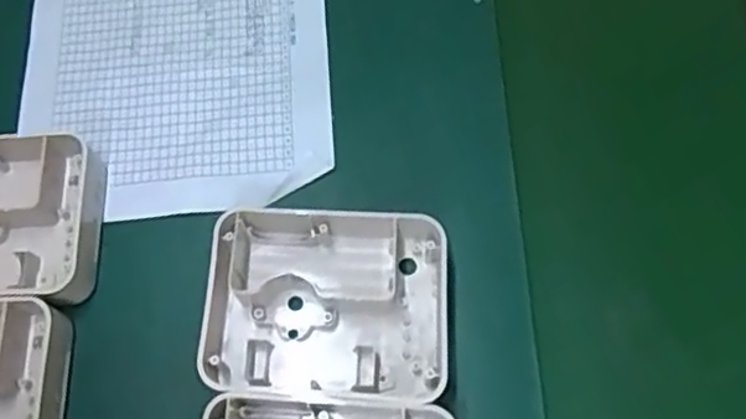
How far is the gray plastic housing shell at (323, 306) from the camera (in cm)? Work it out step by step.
Endpoints: (203, 311), (448, 311)
Physical size ≈ 13.7 cm
Apparent size = 448 − 203 = 245 px
Focal length ≈ 780 px
Depth = focal length × physical size / apparent size = 780 × 13.7 / 245 = 43.6 cm
